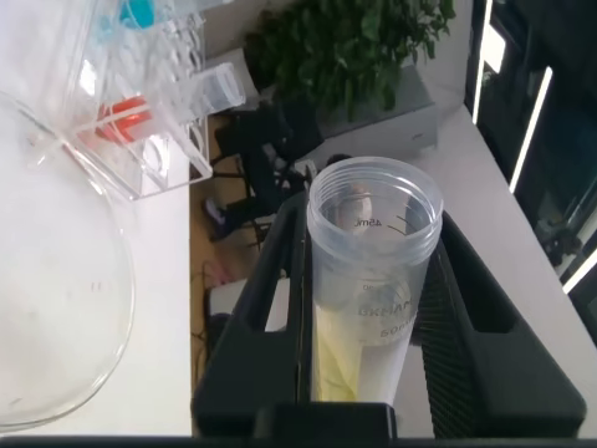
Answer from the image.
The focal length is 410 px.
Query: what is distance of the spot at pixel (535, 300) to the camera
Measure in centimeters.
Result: 282.9 cm.
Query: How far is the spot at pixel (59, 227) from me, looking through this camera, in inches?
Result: 10.7 in.
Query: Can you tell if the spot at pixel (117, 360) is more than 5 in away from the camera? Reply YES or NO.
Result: YES.
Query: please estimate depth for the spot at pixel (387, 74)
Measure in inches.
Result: 114.6 in.
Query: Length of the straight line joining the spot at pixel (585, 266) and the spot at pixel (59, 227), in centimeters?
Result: 526.7 cm.
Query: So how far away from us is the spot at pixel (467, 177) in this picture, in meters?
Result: 3.472 m.
